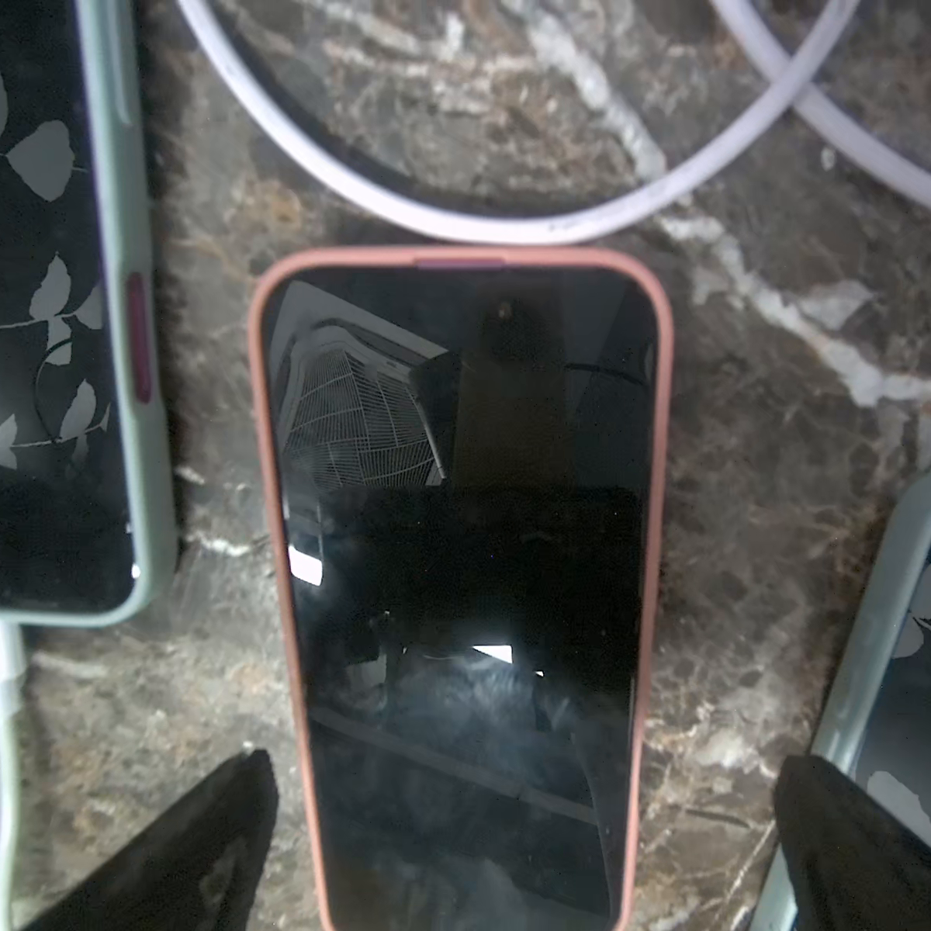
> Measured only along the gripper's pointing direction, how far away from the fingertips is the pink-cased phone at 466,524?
2.6 cm
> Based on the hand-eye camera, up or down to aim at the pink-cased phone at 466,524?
up
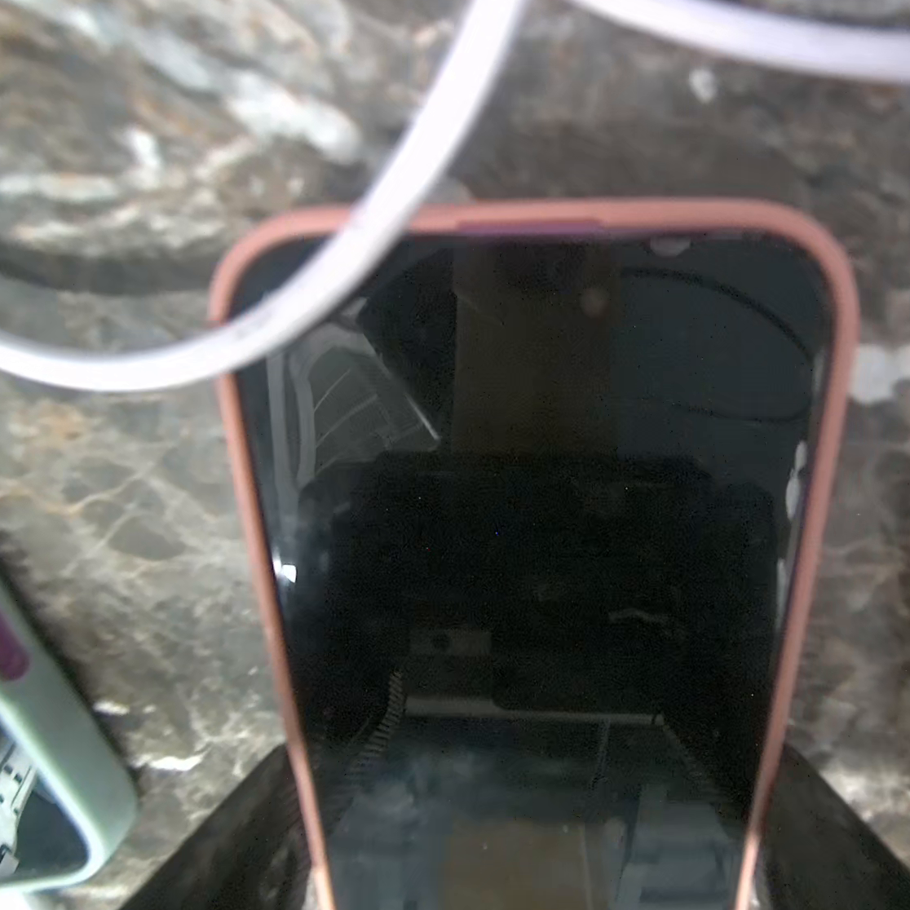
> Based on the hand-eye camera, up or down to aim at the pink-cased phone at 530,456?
up
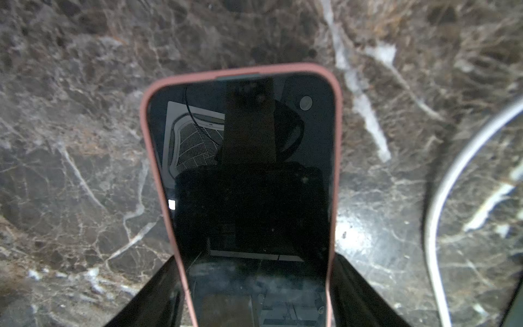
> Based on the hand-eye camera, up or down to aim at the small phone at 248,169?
up
